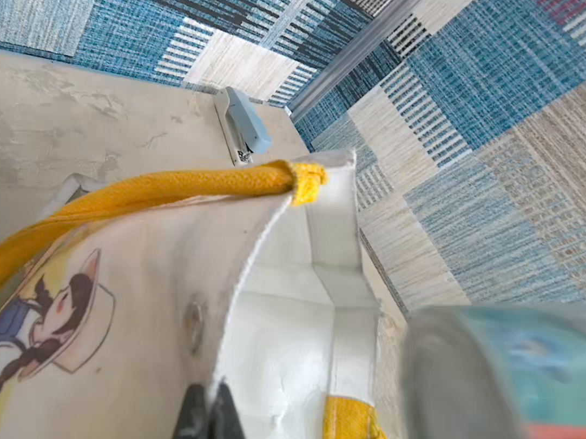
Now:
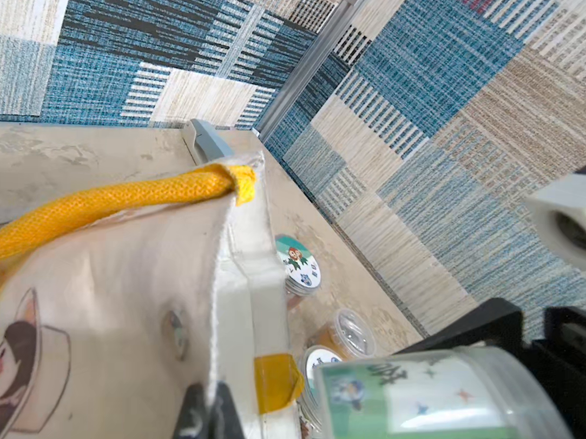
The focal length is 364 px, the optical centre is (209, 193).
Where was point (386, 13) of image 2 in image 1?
[454, 7]
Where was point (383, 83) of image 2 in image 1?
[434, 83]
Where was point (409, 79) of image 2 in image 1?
[464, 83]
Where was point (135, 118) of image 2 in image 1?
[169, 75]
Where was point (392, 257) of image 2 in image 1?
[406, 264]
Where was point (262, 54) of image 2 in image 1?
[311, 29]
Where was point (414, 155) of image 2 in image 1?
[452, 165]
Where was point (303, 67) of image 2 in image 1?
[351, 51]
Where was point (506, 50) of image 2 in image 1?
[580, 70]
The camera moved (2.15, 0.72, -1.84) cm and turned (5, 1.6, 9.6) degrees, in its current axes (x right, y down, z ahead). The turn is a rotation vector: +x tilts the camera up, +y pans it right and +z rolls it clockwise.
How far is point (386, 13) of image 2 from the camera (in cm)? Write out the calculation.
Same point in image 1: (454, 7)
Lens distortion: small, but non-square pixels can throw off triangulation
Depth by eye ≈ 71.1 cm
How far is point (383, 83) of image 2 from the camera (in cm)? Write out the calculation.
Same point in image 1: (434, 83)
Lens distortion: small, but non-square pixels can throw off triangulation
Depth by eye ≈ 72.4 cm
